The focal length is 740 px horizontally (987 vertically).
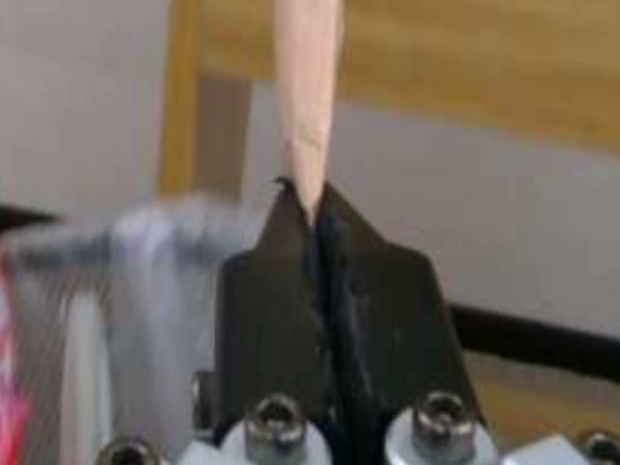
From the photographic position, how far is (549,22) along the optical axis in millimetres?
310

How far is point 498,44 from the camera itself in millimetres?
313

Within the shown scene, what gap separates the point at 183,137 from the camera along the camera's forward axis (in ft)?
1.080

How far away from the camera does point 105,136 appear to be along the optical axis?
0.948 metres
